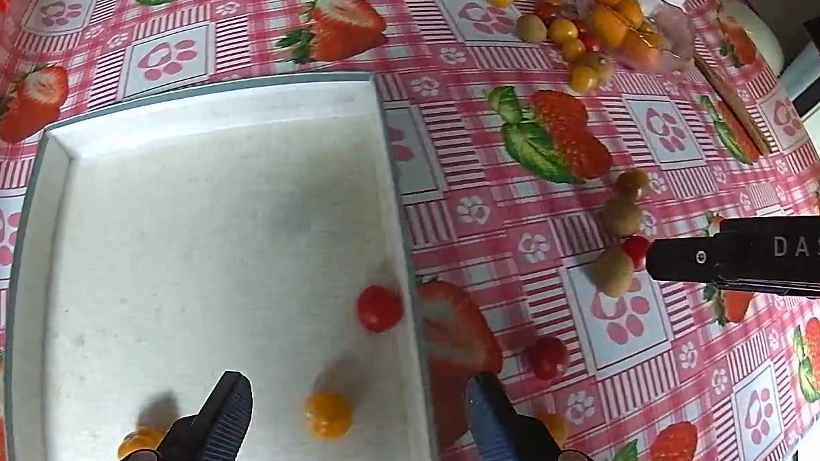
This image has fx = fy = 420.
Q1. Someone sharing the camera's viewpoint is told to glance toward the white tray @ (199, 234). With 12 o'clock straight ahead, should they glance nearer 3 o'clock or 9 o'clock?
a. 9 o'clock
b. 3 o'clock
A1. a

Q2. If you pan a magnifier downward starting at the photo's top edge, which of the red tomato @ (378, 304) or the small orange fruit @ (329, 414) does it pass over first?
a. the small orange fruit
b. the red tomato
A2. b

